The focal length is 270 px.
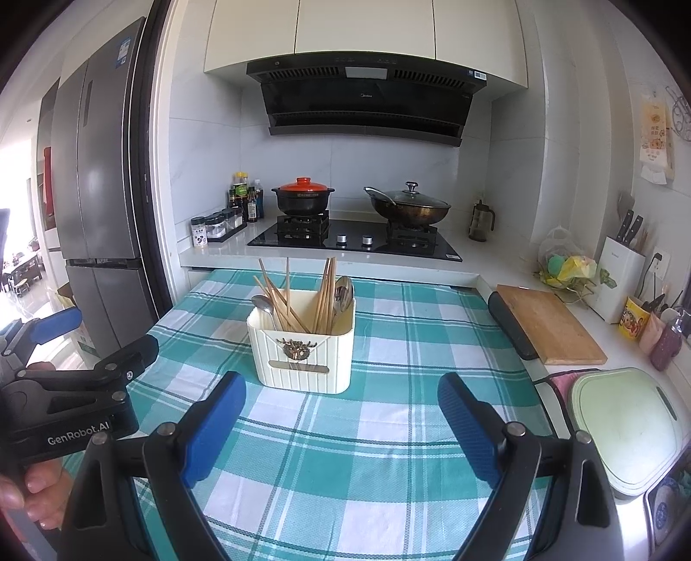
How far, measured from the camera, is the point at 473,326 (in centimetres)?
61.1

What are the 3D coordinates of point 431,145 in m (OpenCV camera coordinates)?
(0.439, -0.738, 1.074)

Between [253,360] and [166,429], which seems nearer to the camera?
[166,429]

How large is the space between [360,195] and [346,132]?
1.071 ft

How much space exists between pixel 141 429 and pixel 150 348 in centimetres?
33.3

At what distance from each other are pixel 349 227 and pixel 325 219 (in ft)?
0.395

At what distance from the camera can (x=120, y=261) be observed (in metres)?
0.820

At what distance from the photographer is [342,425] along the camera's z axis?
37.3 centimetres

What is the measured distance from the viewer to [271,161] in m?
1.187

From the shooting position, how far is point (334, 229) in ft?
3.589

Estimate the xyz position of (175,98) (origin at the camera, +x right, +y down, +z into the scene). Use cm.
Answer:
(-56.8, -69.1, 58.3)

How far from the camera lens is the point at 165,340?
0.511m

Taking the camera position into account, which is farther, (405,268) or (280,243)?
(280,243)

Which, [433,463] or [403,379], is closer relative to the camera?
[433,463]

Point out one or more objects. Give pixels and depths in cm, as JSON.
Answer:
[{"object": "lidded wok", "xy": [411, 205], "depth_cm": 84.9}, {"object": "wooden cutting board", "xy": [549, 328], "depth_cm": 45.9}, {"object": "gas hob", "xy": [353, 241], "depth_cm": 94.4}, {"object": "green checked tablecloth", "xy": [366, 453], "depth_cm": 32.9}, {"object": "red-lidded pot", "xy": [302, 197], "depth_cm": 93.9}, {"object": "cream ribbed utensil holder", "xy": [304, 358], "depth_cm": 38.6}]

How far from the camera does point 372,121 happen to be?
0.975 meters

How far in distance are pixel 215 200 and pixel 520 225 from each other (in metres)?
1.277

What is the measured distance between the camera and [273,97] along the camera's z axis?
872mm
